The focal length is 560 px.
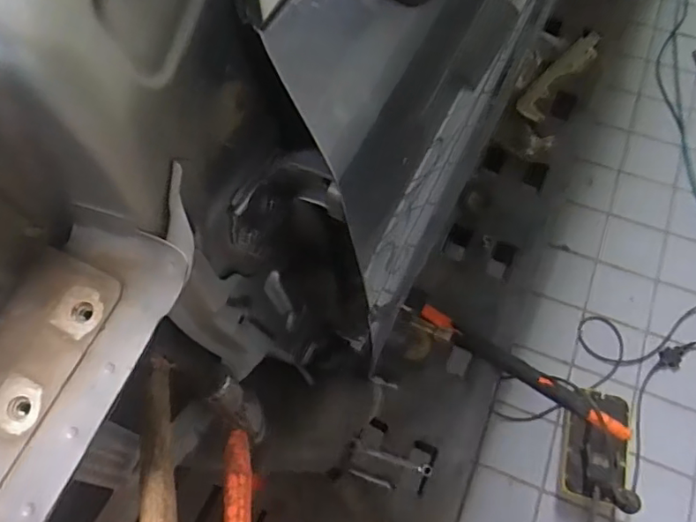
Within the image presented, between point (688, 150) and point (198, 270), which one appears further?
point (688, 150)

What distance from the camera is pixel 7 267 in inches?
12.92

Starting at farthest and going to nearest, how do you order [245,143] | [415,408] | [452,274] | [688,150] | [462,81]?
[688,150]
[452,274]
[415,408]
[462,81]
[245,143]

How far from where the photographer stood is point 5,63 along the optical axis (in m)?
0.254

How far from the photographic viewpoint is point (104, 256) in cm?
33.9

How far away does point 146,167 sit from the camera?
0.309m

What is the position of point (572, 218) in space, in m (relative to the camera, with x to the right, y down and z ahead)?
(0.864, -0.165, 2.180)

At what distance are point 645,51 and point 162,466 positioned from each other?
2.744 m

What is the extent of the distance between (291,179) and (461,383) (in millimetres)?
1100

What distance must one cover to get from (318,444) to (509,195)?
1.002 metres

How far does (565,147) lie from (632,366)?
76.6 centimetres

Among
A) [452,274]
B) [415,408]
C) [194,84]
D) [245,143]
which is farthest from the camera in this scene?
[452,274]

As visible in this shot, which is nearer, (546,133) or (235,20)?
(235,20)

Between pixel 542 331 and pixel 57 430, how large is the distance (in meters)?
1.842

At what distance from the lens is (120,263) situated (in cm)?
33.6

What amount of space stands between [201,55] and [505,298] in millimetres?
1338

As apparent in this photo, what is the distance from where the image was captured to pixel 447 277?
1.537m

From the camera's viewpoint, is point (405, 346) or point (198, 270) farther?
point (405, 346)

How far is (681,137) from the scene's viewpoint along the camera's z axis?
231.1 cm

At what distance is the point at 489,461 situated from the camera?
1.828 m

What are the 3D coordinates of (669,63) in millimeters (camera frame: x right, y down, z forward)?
(1355, -837, 2401)

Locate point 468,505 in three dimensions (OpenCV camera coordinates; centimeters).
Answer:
(38.9, 79.0, 180.8)

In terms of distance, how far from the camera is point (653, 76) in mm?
2435
